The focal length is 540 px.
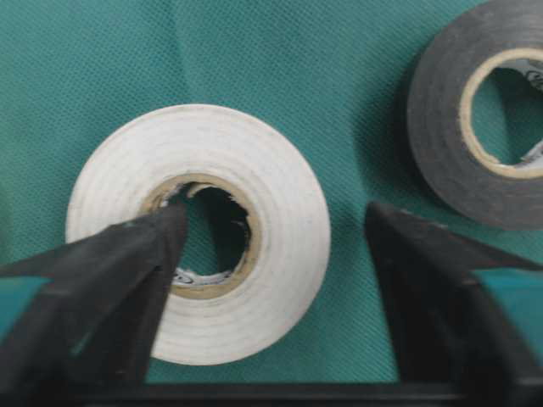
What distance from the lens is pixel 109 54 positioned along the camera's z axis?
172 mm

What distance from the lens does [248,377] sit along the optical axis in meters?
0.179

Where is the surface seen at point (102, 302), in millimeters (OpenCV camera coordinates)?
(-32, 20, 106)

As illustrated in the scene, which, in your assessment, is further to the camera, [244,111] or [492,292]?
[244,111]

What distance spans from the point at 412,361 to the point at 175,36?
4.67 inches

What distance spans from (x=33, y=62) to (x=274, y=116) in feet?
0.258

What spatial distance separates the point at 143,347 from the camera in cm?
13.6

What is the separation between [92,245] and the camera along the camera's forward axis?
4.68 inches

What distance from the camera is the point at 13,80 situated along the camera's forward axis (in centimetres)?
17.2

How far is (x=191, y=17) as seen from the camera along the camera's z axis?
0.171 meters

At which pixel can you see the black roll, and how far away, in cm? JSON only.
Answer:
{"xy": [440, 127], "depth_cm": 15.7}

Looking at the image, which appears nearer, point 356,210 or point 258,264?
point 258,264

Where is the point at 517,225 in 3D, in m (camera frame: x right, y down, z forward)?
(0.075, 0.008, 0.158)

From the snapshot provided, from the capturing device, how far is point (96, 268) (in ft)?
0.346

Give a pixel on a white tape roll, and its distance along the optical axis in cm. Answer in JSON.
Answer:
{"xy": [281, 212], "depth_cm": 15.5}

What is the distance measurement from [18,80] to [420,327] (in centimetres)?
14.1

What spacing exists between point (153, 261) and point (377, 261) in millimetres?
61

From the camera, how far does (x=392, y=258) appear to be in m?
0.137

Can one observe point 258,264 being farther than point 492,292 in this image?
Yes
